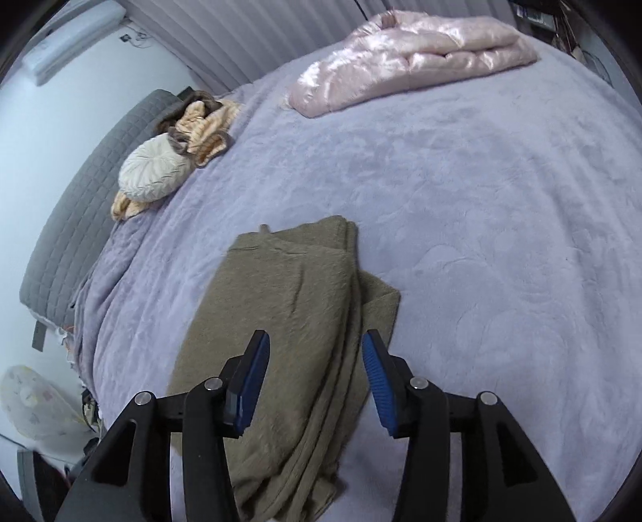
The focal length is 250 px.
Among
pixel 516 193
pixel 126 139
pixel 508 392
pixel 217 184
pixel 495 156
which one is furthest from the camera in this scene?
pixel 126 139

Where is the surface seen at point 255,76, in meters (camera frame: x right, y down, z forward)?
(-0.422, -1.450, 1.349)

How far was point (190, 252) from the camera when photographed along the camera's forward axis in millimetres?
443

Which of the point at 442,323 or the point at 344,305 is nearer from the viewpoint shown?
the point at 442,323

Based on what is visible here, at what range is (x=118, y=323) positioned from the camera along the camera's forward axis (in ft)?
1.811

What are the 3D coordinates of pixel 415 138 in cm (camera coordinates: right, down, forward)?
(12.5, -16.5, 25.1)

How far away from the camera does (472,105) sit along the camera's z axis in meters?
0.226

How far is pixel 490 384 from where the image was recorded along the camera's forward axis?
4.82 inches

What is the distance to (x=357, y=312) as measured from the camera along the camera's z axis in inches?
7.63

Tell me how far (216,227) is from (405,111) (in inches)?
14.72

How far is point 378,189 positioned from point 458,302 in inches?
5.79

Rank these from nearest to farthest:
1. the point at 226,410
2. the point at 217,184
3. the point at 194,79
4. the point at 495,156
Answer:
1. the point at 226,410
2. the point at 495,156
3. the point at 217,184
4. the point at 194,79

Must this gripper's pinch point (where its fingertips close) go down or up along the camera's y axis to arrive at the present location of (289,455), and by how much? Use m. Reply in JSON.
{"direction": "down", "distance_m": 0.104}

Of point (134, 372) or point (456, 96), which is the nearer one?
point (456, 96)

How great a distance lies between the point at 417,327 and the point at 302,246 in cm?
13.3

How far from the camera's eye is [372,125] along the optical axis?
31.0 centimetres

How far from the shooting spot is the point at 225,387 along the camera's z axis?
0.073 meters

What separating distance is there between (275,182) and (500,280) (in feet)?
1.112

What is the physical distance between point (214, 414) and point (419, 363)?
0.477 feet

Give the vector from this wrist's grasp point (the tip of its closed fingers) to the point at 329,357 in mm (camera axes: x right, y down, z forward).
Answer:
(11, 28, 51)

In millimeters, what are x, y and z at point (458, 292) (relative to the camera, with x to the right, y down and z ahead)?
(110, 14, 164)

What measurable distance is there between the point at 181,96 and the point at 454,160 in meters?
2.233

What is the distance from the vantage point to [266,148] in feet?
1.579

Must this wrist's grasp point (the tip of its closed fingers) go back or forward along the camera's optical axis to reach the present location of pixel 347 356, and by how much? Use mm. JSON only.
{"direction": "forward", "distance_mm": 52}

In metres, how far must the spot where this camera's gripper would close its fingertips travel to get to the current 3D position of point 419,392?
0.069

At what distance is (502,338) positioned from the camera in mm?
131

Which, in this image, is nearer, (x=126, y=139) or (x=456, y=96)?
(x=456, y=96)
